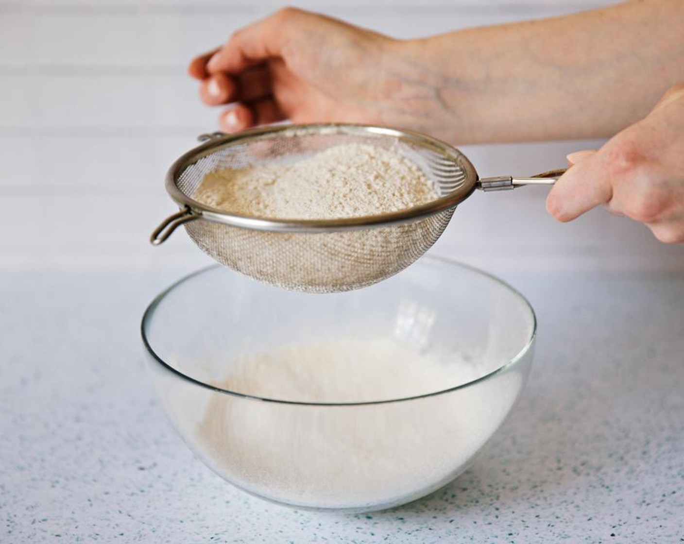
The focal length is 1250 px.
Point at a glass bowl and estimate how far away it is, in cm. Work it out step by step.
Location: (338, 380)
Opposite edges: (155, 385), (527, 371)
Apparent size = sqrt((527 - 155)**2 + (385 - 371)**2) = 372 px
Real size ~ 22.8 cm
Distance from the camera = focal length * real size / apparent size = 1250 * 22.8 / 372 = 76.6 cm
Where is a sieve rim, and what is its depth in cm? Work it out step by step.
Location: (321, 224)
Opposite edges: (165, 182), (477, 177)
Apparent size = sqrt((477 - 165)**2 + (182 - 177)**2) = 312 px
Real size ~ 17.6 cm
Distance from the camera = focal length * real size / apparent size = 1250 * 17.6 / 312 = 70.5 cm
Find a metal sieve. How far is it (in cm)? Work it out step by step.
Location: (332, 237)
Opposite edges: (164, 219), (561, 172)
Apparent size = sqrt((561 - 164)**2 + (219 - 172)**2) = 400 px
Real size ~ 23.0 cm
Distance from the camera = focal length * real size / apparent size = 1250 * 23.0 / 400 = 71.9 cm
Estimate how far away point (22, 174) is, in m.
1.05
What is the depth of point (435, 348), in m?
0.84
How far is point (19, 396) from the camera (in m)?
0.84
